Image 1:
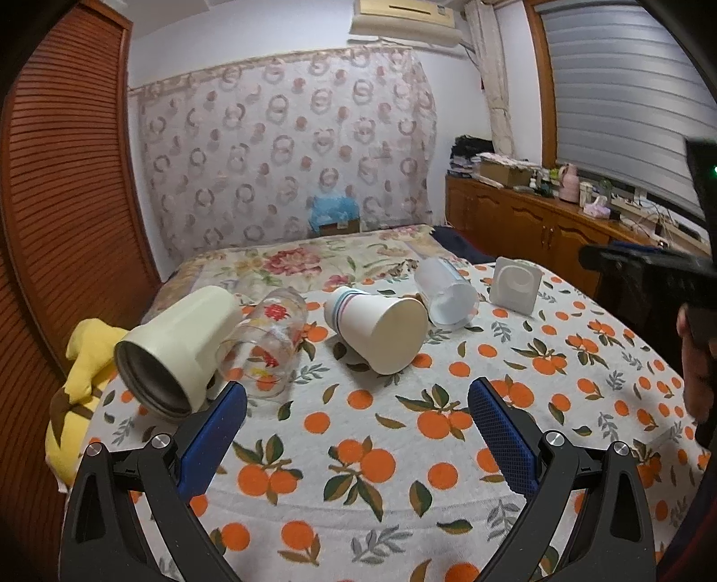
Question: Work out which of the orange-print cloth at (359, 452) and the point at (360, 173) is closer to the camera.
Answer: the orange-print cloth at (359, 452)

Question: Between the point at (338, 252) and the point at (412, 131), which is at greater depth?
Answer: the point at (412, 131)

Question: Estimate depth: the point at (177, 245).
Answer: 185.6 cm

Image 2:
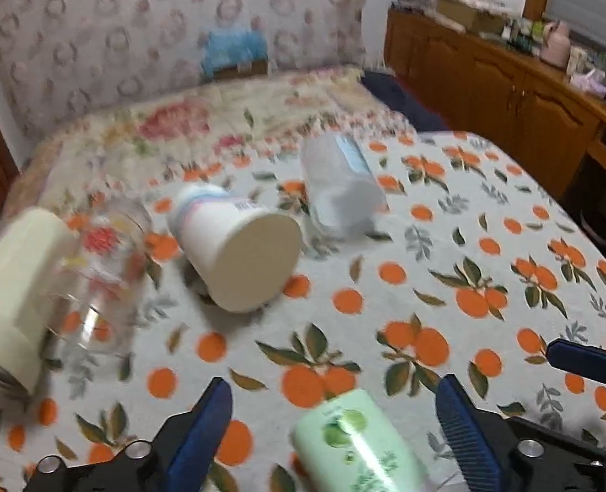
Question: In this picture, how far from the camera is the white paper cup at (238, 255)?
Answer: 19.5 cm

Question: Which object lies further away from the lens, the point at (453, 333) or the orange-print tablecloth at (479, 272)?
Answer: the orange-print tablecloth at (479, 272)

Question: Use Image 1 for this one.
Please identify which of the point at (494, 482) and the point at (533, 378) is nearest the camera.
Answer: the point at (494, 482)

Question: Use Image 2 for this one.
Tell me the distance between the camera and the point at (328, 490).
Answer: 11.3 cm

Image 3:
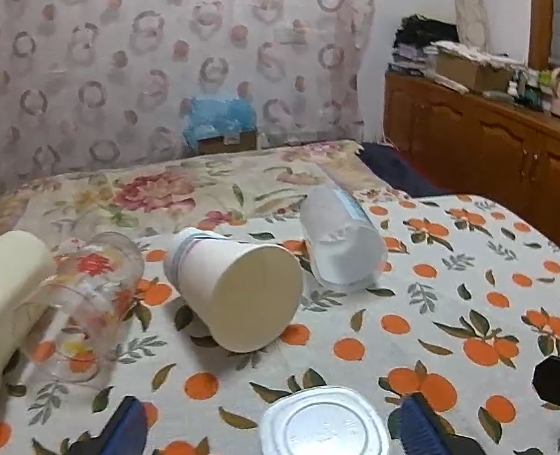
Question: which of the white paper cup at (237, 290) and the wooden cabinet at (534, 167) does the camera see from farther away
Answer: the wooden cabinet

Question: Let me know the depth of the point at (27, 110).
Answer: 175.4 cm

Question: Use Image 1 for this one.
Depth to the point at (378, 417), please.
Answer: 20.6 cm

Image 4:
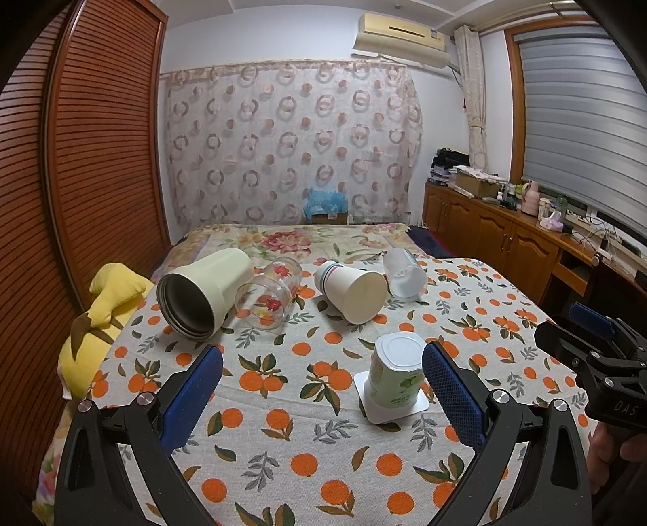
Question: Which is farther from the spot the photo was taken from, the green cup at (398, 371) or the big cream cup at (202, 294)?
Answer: the big cream cup

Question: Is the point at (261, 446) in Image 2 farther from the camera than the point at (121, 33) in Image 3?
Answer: no

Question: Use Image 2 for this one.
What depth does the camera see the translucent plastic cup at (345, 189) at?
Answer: 25.8 cm

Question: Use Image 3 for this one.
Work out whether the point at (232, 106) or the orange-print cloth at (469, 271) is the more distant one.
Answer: the point at (232, 106)

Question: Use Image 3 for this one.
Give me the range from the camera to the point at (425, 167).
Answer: 204.2 cm

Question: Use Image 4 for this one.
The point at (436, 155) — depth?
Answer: 203.7 cm

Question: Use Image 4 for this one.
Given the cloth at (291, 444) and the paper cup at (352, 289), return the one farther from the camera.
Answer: the paper cup

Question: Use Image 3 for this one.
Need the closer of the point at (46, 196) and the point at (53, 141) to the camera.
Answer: the point at (46, 196)

